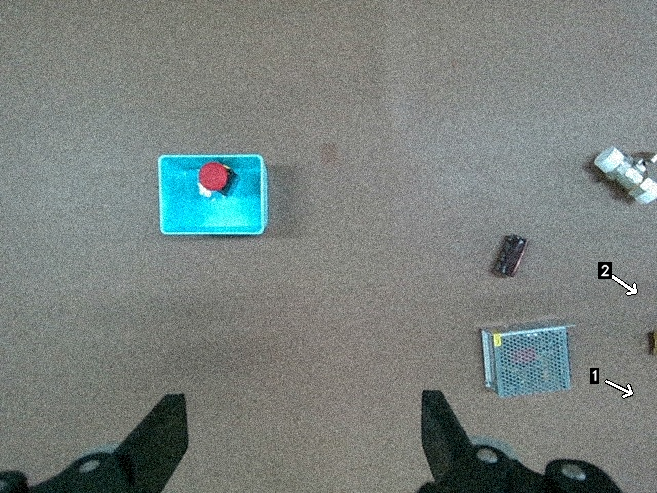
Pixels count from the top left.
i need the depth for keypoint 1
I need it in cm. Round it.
63 cm

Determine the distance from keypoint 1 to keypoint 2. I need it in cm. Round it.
16 cm

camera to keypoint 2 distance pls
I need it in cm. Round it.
62 cm

